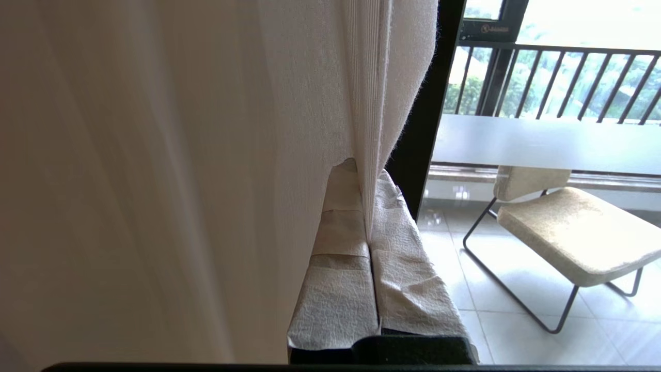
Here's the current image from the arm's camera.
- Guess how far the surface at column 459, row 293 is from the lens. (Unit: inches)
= 60.7
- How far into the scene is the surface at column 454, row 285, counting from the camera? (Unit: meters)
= 1.569
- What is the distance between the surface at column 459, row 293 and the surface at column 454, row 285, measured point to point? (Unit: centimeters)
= 4.0
